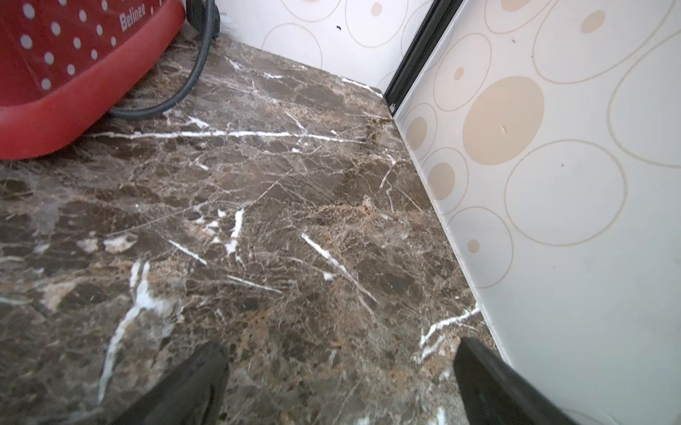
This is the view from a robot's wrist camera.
- From this vantage point, how far off is the point at [499, 14]? I need it in millimetres. Just the number.
= 330
- Find the distance between the point at [368, 220] and the camera. I need it in millimetres. Just the number.
= 261
- If I'm looking through this camera, how far away is the point at [567, 230]? I need it in millimetres. Just the number.
= 247
- What's the z-distance of the point at [360, 80] from the camera? I need it in millimetres. Just the number.
= 476
- The point at [360, 80] is how far from the point at [567, 230]? I need it in millimetres. Just the number.
= 395
- Is the point at [153, 23] more distant from the camera than 400 mm?
= no
- distance from camera to the point at [359, 107]? I need it in millimetres. Just the number.
= 391
- what is distance of the point at [168, 399] to the camera
I need it in millimetres. Just the number.
= 68
